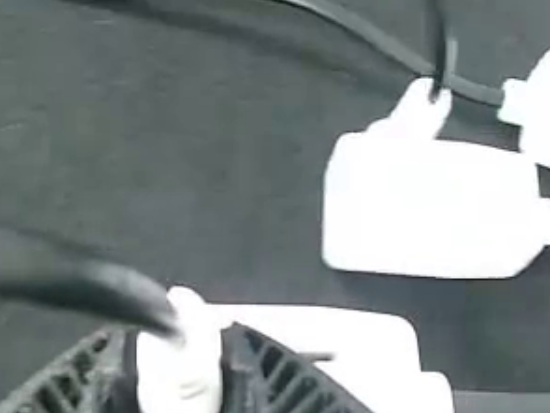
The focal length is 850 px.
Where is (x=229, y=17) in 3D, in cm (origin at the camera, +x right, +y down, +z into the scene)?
(-1.3, -5.3, 23.9)

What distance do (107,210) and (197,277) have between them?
29 millimetres

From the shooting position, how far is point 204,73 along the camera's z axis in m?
0.230

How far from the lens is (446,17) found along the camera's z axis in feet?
0.797

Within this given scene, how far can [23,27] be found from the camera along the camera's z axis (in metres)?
0.231

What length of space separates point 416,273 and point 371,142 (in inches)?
1.42

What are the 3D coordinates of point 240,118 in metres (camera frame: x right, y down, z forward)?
(-0.009, -0.023, 0.225)

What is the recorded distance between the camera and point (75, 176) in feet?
0.699

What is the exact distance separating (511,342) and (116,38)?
13.0 centimetres

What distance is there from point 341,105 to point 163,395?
0.128 m

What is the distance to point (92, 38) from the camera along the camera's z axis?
231 millimetres

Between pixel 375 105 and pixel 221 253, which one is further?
pixel 375 105

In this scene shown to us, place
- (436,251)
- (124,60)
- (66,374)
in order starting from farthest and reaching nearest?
(124,60)
(436,251)
(66,374)

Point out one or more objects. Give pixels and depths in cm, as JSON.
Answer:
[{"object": "white two-prong plug", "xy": [167, 400], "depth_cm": 11.9}]

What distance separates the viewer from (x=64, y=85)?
0.224m

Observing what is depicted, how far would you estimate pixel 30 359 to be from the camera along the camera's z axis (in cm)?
19.2

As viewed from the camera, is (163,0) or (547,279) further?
(163,0)

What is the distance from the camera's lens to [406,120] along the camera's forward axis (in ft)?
0.667
